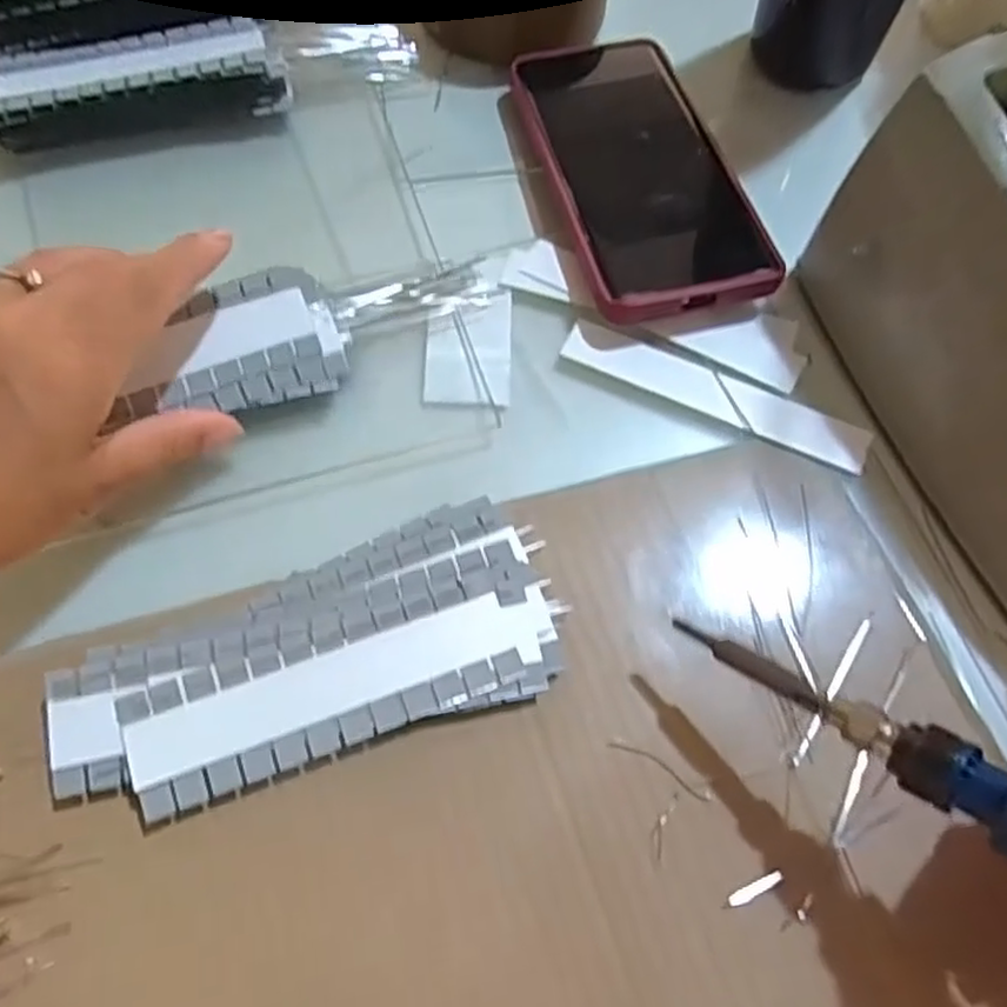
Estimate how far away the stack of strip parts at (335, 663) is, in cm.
27.4
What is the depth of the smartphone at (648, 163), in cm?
37.2
